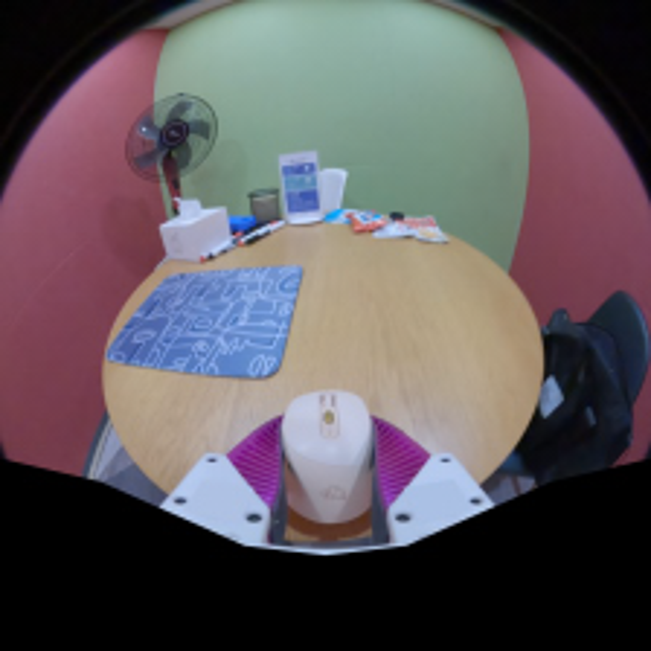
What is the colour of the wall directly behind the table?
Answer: The wall directly behind the table is green.
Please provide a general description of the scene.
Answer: A round wooden table stands in a room with red and green walls, with a fan at the back left and a dark chair at the right. On the table are a blue patterned mat, a tissue box, markers, an upright display and several small packets. A gripper is visible in the foreground with a pale computer mouse between its fingers.
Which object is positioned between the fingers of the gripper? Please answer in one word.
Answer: Mouse
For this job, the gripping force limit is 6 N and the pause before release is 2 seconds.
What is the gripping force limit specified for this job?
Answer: The gripping force limit is 6 N.
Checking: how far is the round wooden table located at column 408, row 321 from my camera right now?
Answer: 327 millimetres.
